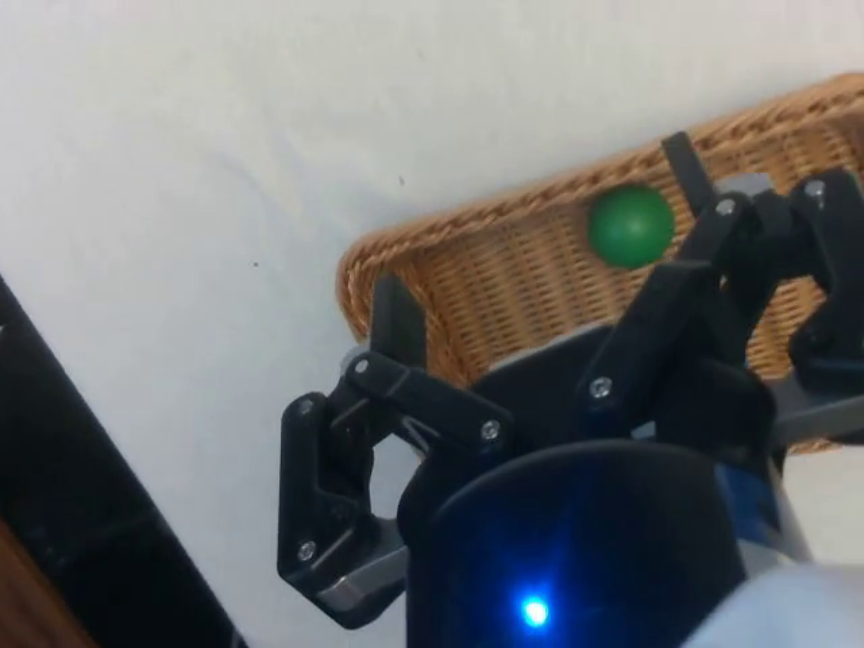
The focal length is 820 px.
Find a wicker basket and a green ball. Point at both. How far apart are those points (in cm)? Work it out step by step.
Wicker basket: pixel (502, 270), depth: about 46.8 cm
Green ball: pixel (631, 222), depth: about 40.6 cm
Gap in the image plane: about 6.1 cm
Depth gap = 46.8 - 40.6 = 6.2 cm
Straight-line distance = sqrt(gap in the image plane^2 + depth gap^2) = sqrt(6.1^2 + 6.2^2) = 8.7 cm
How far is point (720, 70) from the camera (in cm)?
41.0
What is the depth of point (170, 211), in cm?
50.7
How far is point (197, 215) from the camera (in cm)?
50.4
